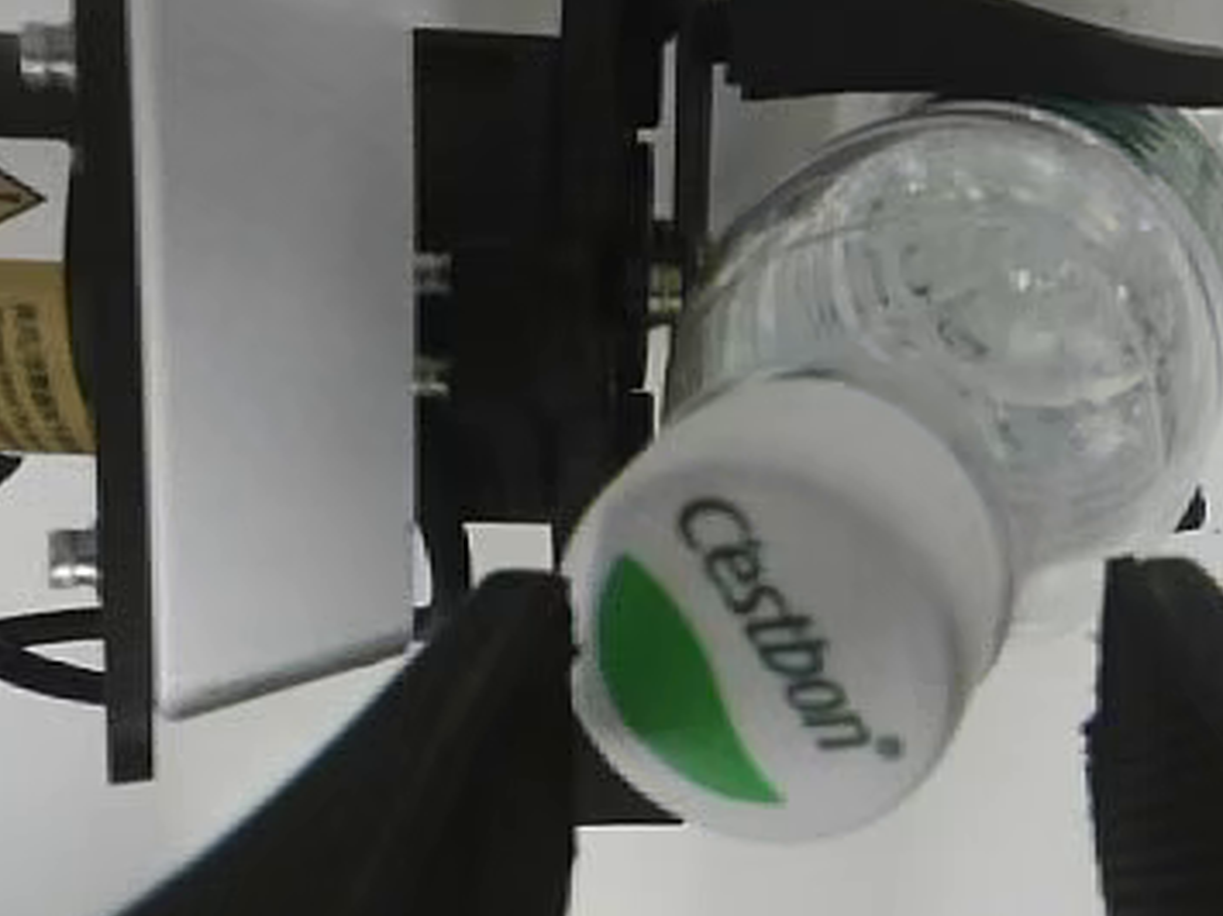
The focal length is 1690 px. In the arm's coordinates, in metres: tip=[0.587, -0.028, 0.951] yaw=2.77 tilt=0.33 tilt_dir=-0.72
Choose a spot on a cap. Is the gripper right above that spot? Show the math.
Cap: at (783, 642)
Going straight down, the gripper lands at: (837, 685)
Offset right in the picture ≈ -0.002 m
Offset up in the picture ≈ 0.006 m
Picture right, in the arm's axes = (cos(yaw), sin(yaw)) = (cos(2.77), sin(2.77)) = (-0.932, 0.363)
Picture up, in the arm's axes = (-sin(yaw), cos(yaw)) = (-0.363, -0.932)
Move = offset right × picture right + offset up × picture up = -0.002 × (-0.932, 0.363) + 0.006 × (-0.363, -0.932) = (0.000, -0.006) m
Target = tip + move = (0.587, -0.028) + (0.000, -0.006) = (0.587, -0.034) m
Length of the move = √(0.000² + (-0.006)²) = 0.006 m
Lined up (within 0.02 m)? 0.006 < 0.02, so yes
